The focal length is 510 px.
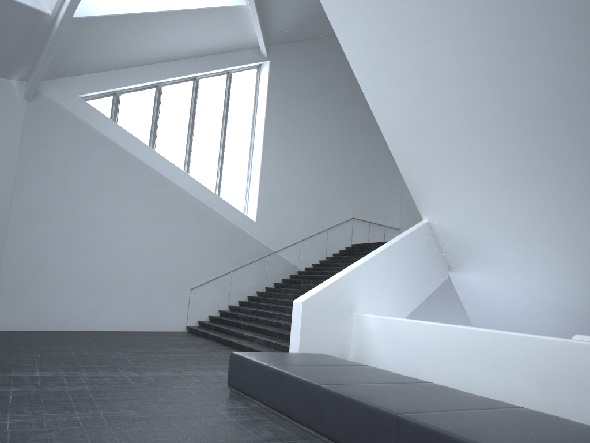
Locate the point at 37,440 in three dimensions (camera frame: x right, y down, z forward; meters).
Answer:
(-2.20, 1.87, 4.36)

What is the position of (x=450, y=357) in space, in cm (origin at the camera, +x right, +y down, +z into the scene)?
(257, 225, 844)

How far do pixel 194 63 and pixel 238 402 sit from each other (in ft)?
40.4

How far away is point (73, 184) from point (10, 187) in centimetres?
152

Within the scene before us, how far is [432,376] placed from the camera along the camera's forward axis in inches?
344

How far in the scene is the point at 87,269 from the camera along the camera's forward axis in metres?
13.5

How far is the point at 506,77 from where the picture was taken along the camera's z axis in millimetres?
8368

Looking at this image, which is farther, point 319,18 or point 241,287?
point 319,18

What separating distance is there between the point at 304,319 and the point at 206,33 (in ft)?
32.2

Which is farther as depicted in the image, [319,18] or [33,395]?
[319,18]

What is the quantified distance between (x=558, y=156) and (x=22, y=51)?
11246 millimetres

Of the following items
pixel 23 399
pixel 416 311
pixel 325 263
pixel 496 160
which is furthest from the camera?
pixel 416 311

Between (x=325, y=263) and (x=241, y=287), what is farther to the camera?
(x=325, y=263)

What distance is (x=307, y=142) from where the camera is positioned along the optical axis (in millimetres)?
19511

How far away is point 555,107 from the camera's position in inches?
317

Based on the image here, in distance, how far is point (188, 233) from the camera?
51.4ft

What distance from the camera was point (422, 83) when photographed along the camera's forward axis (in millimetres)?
10146

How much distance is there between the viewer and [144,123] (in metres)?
15.4

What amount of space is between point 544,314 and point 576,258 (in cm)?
329

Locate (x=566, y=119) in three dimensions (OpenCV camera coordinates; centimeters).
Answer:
(429, -161, 807)

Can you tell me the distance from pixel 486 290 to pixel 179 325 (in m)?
9.09

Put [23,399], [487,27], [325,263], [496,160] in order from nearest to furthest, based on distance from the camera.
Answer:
1. [23,399]
2. [487,27]
3. [496,160]
4. [325,263]

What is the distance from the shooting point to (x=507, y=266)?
1285cm
